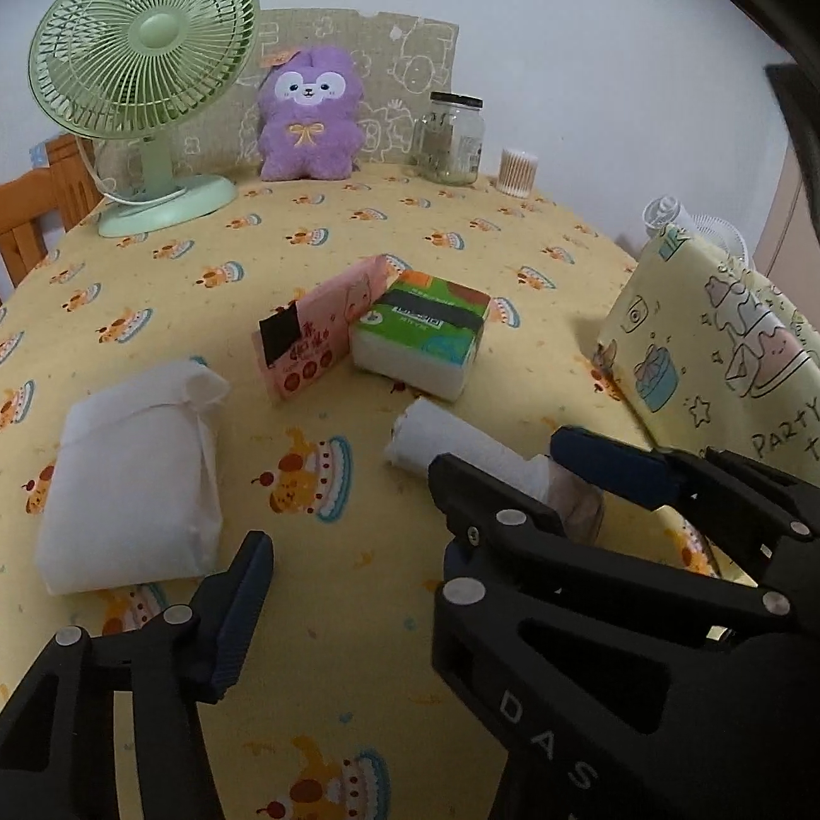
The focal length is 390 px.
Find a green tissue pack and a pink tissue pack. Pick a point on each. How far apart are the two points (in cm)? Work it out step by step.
Green tissue pack: pixel (423, 330), depth ≈ 16.5 cm
Pink tissue pack: pixel (316, 330), depth ≈ 16.1 cm
Offset across the image ≈ 4.7 cm
Depth offset = 16.5 - 16.1 = 0.4 cm
Total distance = √(offset across the image² + depth offset²) = √(4.7² + 0.4²) = 4.7 cm
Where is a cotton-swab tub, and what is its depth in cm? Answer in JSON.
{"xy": [518, 171], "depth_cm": 42.6}
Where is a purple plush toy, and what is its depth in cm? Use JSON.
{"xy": [310, 117], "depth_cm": 35.3}
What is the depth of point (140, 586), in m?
0.112
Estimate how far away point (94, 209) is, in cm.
40.6
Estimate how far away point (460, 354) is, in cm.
15.8
